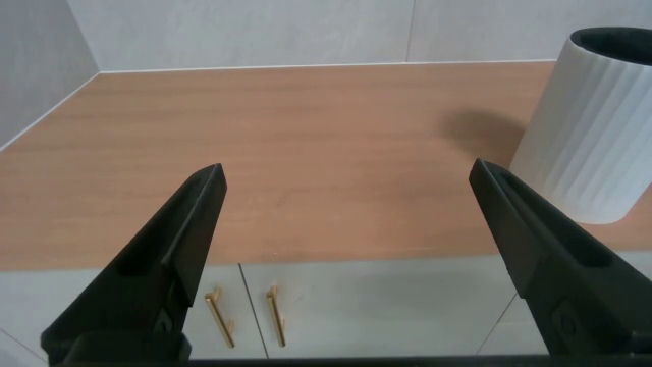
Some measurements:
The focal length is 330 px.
<question>How far into the scene is the point at (405,119), counting from the camera?</question>
<answer>It's 61.7cm away.</answer>
<question>Let me know the depth of the point at (130,85).</question>
<answer>76.9cm or so.</answer>
<question>farther from camera: the point at (358,160) or the point at (29,89)?</question>
<answer>The farther one is the point at (29,89).</answer>
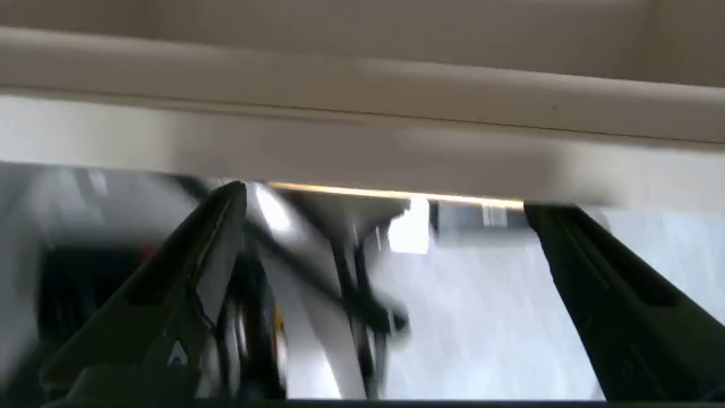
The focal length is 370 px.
<question>How far into the scene is the point at (40,211), counting from the camera?</question>
<answer>It's 46.6cm away.</answer>
<question>Let me know the depth of the point at (44,207).</question>
<answer>46.4cm or so.</answer>
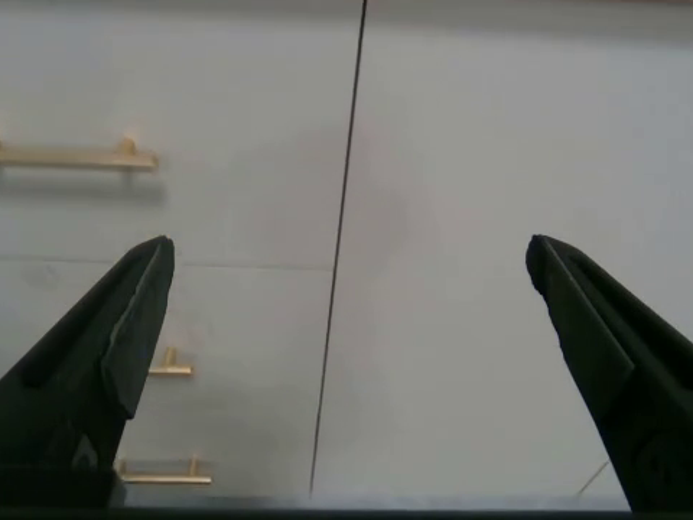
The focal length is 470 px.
<question>How far into the scene is the point at (524,145), counting from the camera?</question>
<answer>It's 32.8cm away.</answer>
<question>Let me know the depth of the point at (534,438).</question>
<answer>62.1cm or so.</answer>
